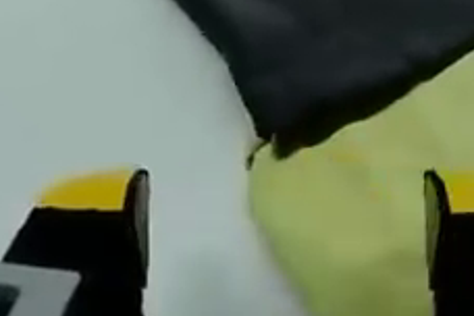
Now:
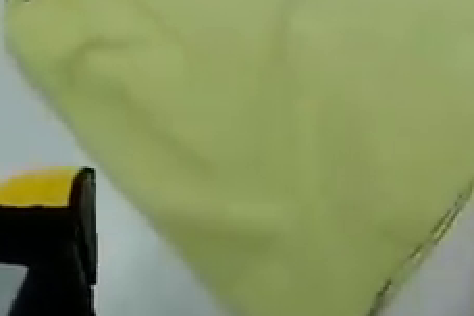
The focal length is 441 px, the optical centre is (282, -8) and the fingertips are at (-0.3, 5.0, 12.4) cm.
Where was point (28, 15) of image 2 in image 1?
[293, 194]
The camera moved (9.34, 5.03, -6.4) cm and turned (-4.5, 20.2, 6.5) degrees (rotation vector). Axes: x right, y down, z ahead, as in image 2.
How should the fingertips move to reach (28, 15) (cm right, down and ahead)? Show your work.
In image 1: (293, 194)
Lens distortion: noticeable, but triangulation still works here
With the camera's turn undone = (293, 194) rotated by (4.5, -20.2, -6.5) degrees = (157, 168)
Parallax in y = 168 − 15 = 153 px
Pixels from centre = 168 − (-8) = 176 px
Depth = (focal length × move down − pixels from centre × move ahead) / parallax = (441 × 5.03 − 176 × (-6.4)) / 153 = (2218.23 − (-1126.4)) / 153 = 3344.63 / 153 = 21.9 cm
Right of the camera ≈ -14.4 cm
Down from the camera ≈ 1.3 cm
From the fingertips = (right, down, depth) − fingertips = (-14.4, 1.3, 21.9) − (-0.3, 5.0, 12.4) = (-14.1, -3.7, 9.5) cm
Between the fingers? no
